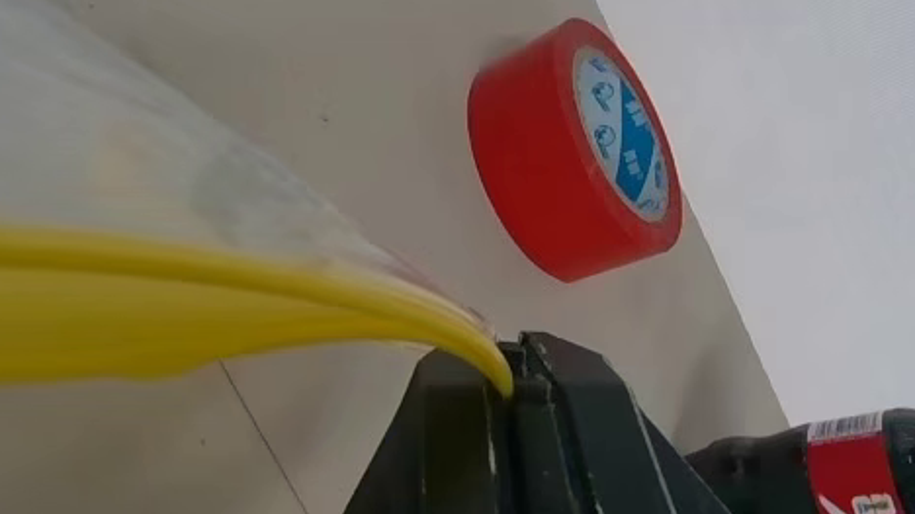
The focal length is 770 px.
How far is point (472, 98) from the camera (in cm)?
34.9
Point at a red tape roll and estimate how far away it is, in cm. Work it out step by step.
Position in the image: (569, 139)
Edge pixels: (520, 51), (626, 263)
Apparent size = sqrt((626 - 520)^2 + (263 - 51)^2) = 237 px
Actual size ≈ 10.5 cm
Depth = focal length * actual size / apparent size = 770 * 10.5 / 237 = 34.1 cm
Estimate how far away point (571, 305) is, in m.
0.36
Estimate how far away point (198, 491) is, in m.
0.18
